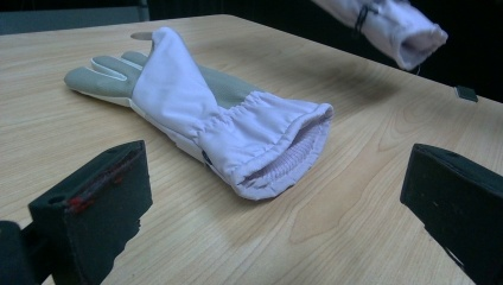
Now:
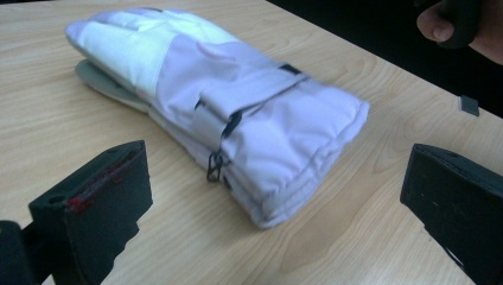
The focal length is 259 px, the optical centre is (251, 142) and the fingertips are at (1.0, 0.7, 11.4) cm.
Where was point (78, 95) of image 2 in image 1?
[73, 99]
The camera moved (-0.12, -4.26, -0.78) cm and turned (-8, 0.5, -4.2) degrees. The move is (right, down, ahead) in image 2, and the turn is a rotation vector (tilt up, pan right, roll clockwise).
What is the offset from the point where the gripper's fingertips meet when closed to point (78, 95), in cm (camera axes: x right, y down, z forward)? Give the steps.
In image 1: (73, 99)
Lens distortion: small
With the camera's turn undone = (73, 99) rotated by (8, -0.5, 4.2) degrees = (68, 47)
Parallax in y = 47 - 95 = -48 px
Pixels from centre = 47 - 142 = -95 px
Depth = (focal length × move down - pixels from centre × move ahead) / parallax = (259 × (-4.26) - (-95) × (-0.78)) / (-48) = (-1103.34 - 74.1) / (-48) = -1177.44 / (-48) = 24.5 cm
Right of the camera ≈ -16.6 cm
Down from the camera ≈ -4.5 cm
From the fingertips = (right, down, depth) - fingertips = (-16.6, -4.5, 24.5) - (1.0, 0.7, 11.4) = (-17.6, -5.2, 13.1) cm
If I closed now, would that point be between the fingertips? no
